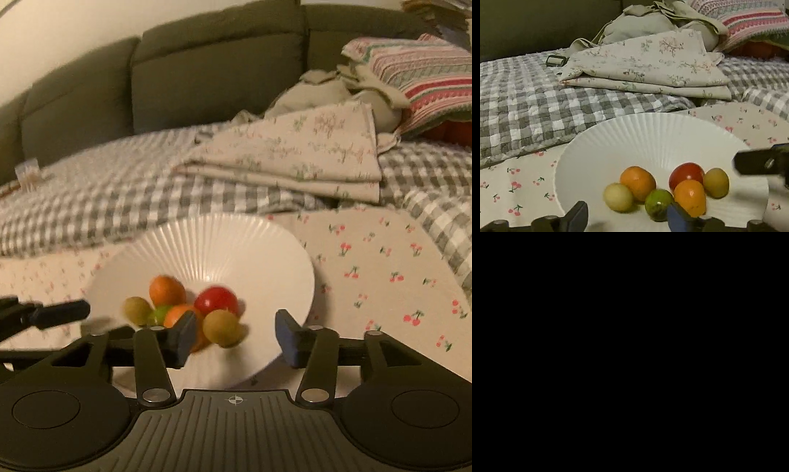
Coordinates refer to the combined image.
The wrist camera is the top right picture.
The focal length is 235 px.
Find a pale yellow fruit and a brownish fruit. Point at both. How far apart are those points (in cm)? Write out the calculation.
Pale yellow fruit: at (619, 197), depth ≈ 20.8 cm
Brownish fruit: at (716, 183), depth ≈ 21.1 cm
Difference across the image ≈ 9.3 cm
Depth difference = 21.1 − 20.8 = 0.3 cm
Total distance = √(difference across the image² + depth difference²) = √(9.3² + 0.3²) = 9.3 cm
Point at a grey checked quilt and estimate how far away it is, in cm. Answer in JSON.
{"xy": [482, 116], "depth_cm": 30.0}
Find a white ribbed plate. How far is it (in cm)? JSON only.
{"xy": [656, 141], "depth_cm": 29.4}
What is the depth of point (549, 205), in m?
0.24
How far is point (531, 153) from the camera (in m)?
0.30
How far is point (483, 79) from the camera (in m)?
0.46
